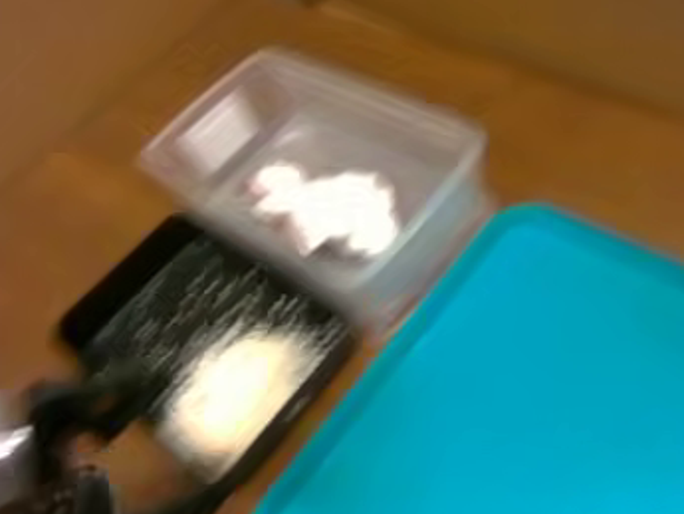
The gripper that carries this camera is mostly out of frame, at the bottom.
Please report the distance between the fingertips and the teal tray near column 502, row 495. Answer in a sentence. The straight-line distance between the gripper tips and the teal tray near column 502, row 495 is 430 mm.
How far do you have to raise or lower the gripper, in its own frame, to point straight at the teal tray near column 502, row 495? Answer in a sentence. The up/down offset of the teal tray near column 502, row 495 from the tool axis, in gripper coordinates, is 295 mm down.
